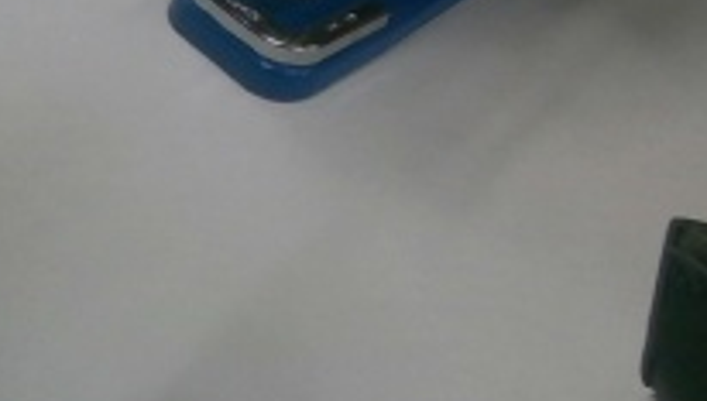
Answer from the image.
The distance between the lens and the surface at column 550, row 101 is 26.1 cm.
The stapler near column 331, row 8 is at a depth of 23.2 cm.
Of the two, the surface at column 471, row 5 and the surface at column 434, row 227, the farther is the surface at column 471, row 5.
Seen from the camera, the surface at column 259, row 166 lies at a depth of 20.3 cm.
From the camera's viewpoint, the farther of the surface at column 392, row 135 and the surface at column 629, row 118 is the surface at column 629, row 118.
